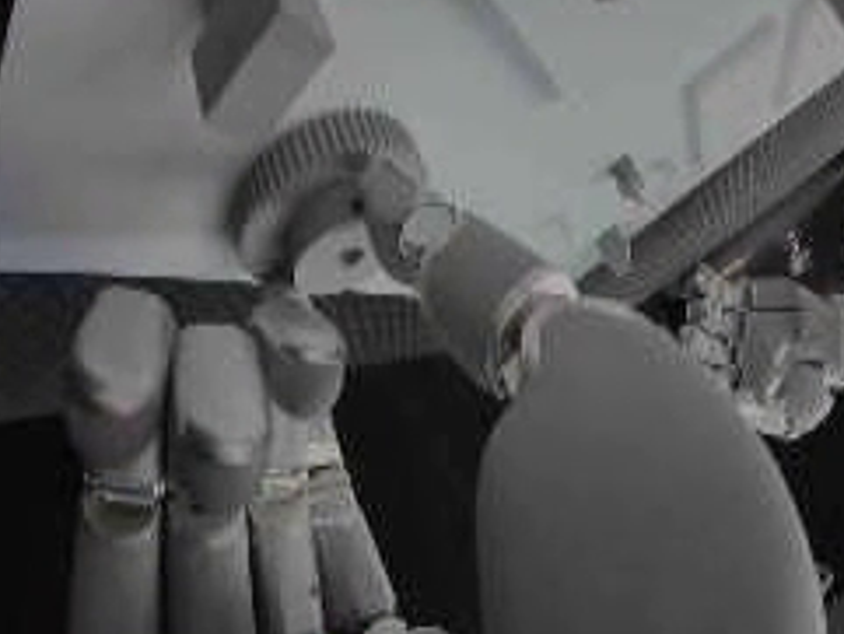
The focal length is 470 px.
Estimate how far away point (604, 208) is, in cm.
26.9
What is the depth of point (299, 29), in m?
0.06
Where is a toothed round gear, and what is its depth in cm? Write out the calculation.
Location: (323, 155)
Endpoints: (231, 236), (401, 124)
Apparent span = √((401 - 231)² + (236 - 124)²) = 204 px
Real span ≈ 5.5 cm
Distance from the camera = focal length × real span / apparent span = 470 × 5.5 / 204 = 12.7 cm
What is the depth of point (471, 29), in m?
0.11
